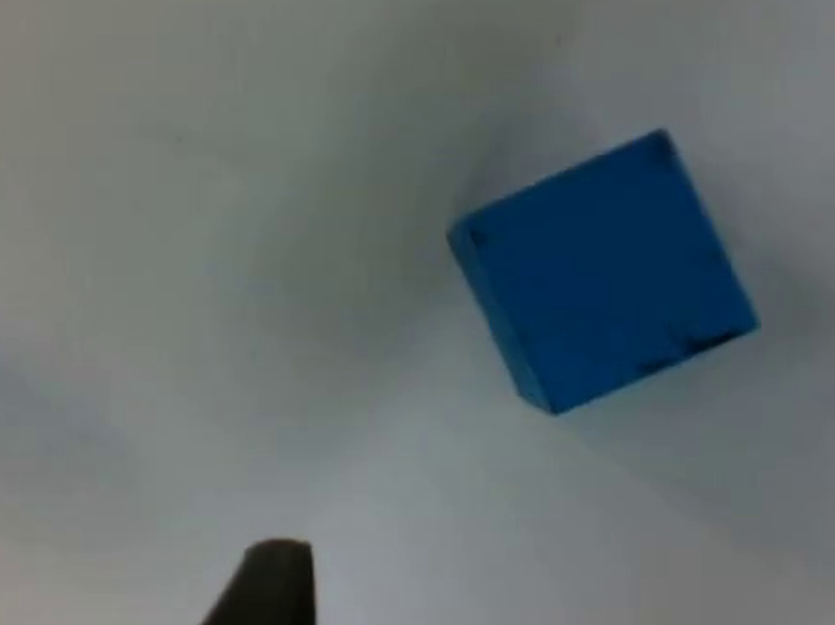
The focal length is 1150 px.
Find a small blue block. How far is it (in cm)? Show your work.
Location: (601, 276)
Endpoints: (556, 176), (646, 374)
Size in pixels = sqrt((646 - 556)**2 + (374 - 176)**2) = 217 px
Physical size ~ 4.7 cm
Distance from the camera = focal length * physical size / size in pixels = 1150 * 4.7 / 217 = 24.9 cm
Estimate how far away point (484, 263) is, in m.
0.249
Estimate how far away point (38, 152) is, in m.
0.299
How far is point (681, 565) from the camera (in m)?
0.296
